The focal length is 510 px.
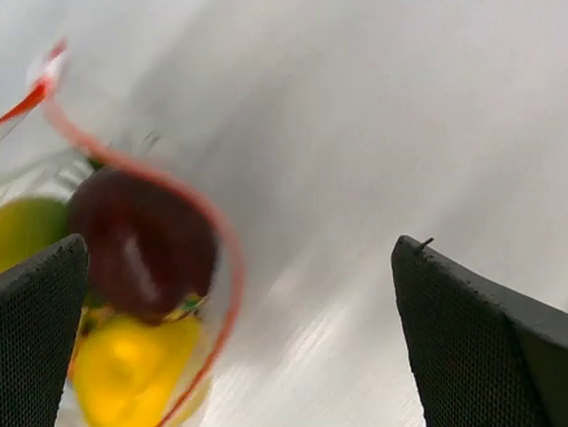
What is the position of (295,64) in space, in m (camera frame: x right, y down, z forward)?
(0.009, -0.128, 0.440)

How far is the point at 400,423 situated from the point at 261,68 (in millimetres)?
308

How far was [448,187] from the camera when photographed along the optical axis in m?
0.402

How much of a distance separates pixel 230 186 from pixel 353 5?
0.614 feet

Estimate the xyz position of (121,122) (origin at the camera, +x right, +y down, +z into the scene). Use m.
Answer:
(-0.151, -0.084, 0.458)

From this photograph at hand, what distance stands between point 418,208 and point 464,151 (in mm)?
57

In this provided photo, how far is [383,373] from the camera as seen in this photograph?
1.271 ft

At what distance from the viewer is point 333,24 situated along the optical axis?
0.440 m

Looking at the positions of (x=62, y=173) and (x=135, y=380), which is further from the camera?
(x=62, y=173)

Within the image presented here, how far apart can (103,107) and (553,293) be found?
40.4 centimetres

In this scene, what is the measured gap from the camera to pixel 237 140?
0.436 meters

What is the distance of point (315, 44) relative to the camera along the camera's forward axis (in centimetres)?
44.0

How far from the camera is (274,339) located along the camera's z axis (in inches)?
15.92

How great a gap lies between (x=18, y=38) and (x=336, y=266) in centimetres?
39.2

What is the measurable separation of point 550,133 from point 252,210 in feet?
0.771

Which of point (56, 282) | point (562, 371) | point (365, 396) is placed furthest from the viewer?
point (365, 396)

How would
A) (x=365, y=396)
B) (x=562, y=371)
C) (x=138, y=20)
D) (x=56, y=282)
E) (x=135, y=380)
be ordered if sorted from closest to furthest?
1. (x=562, y=371)
2. (x=56, y=282)
3. (x=135, y=380)
4. (x=365, y=396)
5. (x=138, y=20)

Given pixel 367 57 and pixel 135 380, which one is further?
pixel 367 57

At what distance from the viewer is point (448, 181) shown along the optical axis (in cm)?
40.3

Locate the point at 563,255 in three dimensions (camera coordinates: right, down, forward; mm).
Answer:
(200, 30, 381)

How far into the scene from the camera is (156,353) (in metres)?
0.266

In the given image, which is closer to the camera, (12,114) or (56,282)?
(56,282)

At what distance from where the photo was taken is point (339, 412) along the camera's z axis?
1.273 ft
